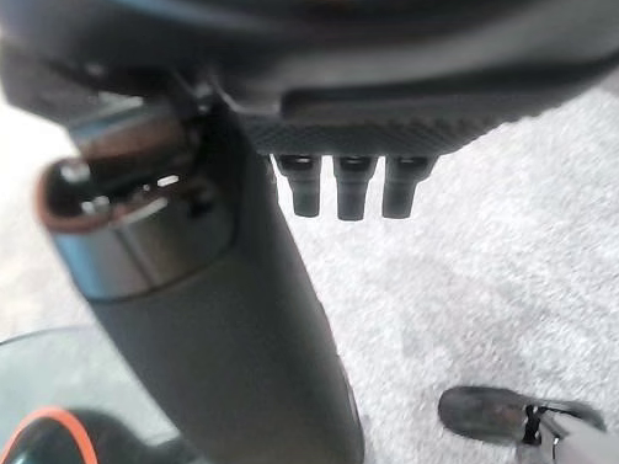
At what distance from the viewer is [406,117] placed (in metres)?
0.061

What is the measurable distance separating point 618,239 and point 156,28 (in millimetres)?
605

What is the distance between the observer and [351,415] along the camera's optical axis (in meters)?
0.093

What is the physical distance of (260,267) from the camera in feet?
0.216

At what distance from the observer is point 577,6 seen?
0.046 m

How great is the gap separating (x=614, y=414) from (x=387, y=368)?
0.284 metres

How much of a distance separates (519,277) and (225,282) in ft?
1.794

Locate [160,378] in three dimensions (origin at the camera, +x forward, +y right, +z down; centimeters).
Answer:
(7.0, -2.8, 2.7)

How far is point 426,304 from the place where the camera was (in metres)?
0.553

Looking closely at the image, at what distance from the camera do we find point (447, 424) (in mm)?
498

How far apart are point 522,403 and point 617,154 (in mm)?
364

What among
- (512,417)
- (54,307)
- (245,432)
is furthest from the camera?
(54,307)

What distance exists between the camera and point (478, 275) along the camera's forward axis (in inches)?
20.94

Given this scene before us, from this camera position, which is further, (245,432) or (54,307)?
(54,307)

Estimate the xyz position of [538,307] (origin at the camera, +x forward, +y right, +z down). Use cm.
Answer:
(49.1, 31.2, 10.2)

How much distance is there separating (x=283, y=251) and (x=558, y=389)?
0.545 m

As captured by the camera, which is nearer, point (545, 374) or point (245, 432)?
point (245, 432)

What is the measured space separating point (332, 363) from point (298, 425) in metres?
0.015

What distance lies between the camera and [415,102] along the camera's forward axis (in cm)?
5.7

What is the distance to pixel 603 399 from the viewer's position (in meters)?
0.441

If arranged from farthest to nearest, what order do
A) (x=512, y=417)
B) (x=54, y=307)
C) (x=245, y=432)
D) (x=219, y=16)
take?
(x=54, y=307)
(x=512, y=417)
(x=245, y=432)
(x=219, y=16)

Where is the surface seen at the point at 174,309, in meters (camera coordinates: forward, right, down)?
(0.062, -0.022, 0.013)

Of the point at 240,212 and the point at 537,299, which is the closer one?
the point at 240,212
